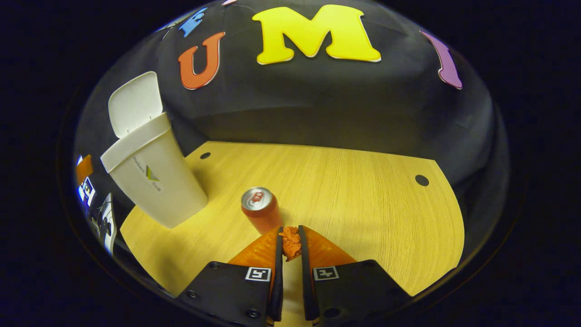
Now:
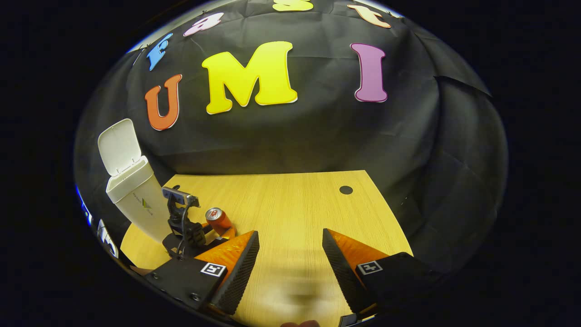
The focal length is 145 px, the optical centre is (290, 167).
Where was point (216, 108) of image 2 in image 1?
[271, 57]
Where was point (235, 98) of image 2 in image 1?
[298, 47]
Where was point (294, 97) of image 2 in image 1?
[377, 57]
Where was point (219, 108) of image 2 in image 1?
[274, 58]
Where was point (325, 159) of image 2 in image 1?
[400, 139]
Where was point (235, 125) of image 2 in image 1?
[296, 79]
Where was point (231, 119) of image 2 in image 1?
[290, 73]
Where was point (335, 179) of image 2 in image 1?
[409, 165]
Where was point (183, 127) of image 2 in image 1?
[223, 83]
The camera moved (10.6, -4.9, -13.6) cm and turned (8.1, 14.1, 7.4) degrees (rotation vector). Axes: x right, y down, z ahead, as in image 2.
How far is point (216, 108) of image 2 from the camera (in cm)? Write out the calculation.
Match in image 1: (271, 57)
Lens distortion: too large to triangulate
Depth by eye ≈ 46.3 cm
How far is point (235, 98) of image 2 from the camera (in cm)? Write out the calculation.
Match in image 1: (298, 47)
Lens distortion: too large to triangulate
Depth by eye ≈ 44.5 cm
